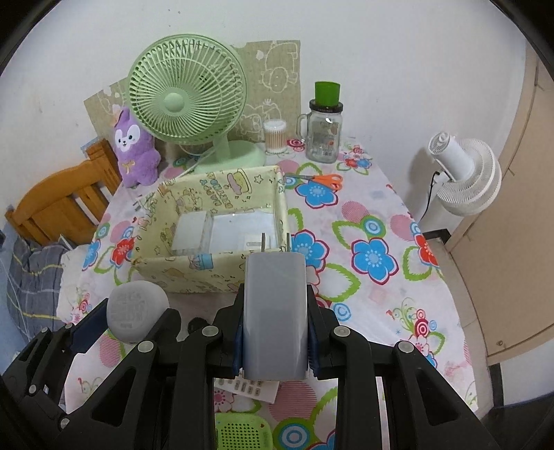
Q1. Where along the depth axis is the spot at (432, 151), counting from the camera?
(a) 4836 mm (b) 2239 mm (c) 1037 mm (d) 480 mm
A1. d

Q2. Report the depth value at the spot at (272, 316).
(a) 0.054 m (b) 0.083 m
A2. b

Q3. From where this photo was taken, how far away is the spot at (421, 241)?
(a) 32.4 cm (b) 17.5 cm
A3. a

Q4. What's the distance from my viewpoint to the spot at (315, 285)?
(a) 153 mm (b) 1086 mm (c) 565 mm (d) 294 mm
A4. d

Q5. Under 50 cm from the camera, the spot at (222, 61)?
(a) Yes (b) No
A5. a

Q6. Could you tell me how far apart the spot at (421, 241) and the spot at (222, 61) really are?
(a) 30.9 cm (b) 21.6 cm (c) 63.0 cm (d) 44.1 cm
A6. d

